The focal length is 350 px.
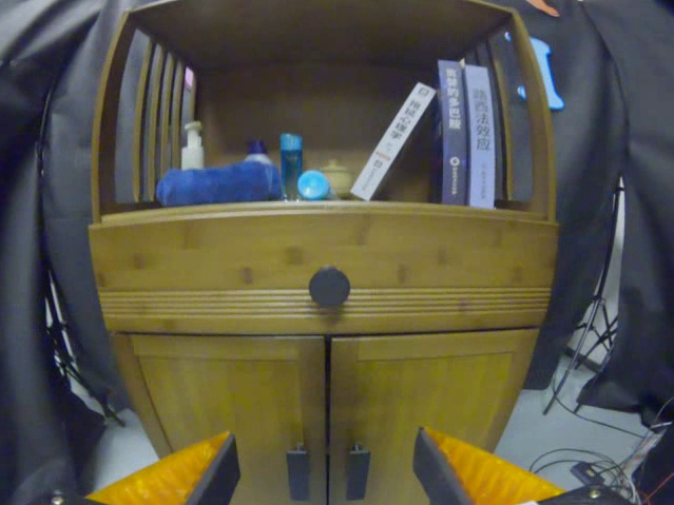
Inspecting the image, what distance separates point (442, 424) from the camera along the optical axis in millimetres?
402

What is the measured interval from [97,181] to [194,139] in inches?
11.23

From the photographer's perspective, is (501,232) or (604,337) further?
(604,337)

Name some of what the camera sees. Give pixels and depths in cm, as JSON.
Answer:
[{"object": "bench", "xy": [320, 213], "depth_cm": 34.2}]

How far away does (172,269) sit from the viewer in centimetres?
34.1

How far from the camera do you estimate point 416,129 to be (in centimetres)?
53.3

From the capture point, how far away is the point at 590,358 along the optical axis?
1160 mm

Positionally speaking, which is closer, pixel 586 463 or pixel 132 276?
pixel 132 276

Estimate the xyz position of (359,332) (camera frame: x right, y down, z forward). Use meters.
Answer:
(0.024, 0.099, 0.364)

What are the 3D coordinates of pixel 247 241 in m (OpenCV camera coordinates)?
(-0.090, -0.014, 0.342)

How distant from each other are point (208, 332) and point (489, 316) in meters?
0.33

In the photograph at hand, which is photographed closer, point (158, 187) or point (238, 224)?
point (238, 224)

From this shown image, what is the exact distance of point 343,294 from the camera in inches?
12.93

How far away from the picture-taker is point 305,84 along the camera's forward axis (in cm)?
65.9

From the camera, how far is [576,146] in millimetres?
775

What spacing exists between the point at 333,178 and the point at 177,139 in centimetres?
30.1

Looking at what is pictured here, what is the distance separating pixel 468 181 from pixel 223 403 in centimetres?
46.9

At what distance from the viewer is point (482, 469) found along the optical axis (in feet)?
0.30
